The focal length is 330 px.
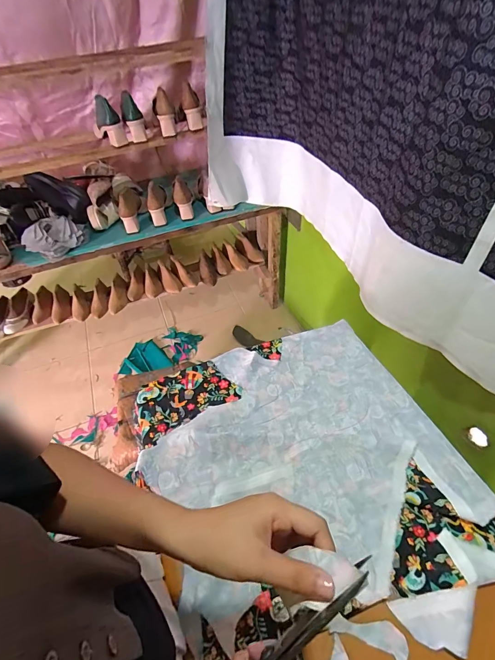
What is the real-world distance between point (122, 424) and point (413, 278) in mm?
947

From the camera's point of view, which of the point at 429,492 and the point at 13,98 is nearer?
the point at 429,492

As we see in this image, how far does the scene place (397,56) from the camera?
63.2cm

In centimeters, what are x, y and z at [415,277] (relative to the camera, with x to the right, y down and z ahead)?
(37.2, -11.6, 73.5)

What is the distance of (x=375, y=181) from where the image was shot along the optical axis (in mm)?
784

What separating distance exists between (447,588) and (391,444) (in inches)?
7.69

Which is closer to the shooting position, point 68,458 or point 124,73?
point 68,458

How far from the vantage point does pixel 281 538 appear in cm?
24.6

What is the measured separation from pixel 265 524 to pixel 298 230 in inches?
49.14

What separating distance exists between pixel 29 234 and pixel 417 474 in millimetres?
1297

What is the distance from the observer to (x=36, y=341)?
5.506 ft

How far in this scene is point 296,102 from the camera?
3.487 feet

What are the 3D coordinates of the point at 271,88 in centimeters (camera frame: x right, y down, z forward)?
(7.9, -77.1, 108.7)

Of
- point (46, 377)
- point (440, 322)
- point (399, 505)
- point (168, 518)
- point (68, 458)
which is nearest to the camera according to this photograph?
point (168, 518)

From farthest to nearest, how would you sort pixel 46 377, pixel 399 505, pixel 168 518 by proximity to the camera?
pixel 46 377
pixel 399 505
pixel 168 518

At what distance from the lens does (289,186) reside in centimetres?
122.2

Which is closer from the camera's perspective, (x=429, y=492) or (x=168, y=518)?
(x=168, y=518)

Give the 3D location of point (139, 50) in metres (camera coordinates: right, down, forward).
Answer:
(-0.339, -0.882, 1.083)

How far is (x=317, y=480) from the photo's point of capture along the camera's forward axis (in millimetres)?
512

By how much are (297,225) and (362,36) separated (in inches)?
25.48

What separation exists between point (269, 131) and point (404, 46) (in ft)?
1.944

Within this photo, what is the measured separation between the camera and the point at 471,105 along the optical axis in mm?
511

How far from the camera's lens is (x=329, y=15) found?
2.620 feet
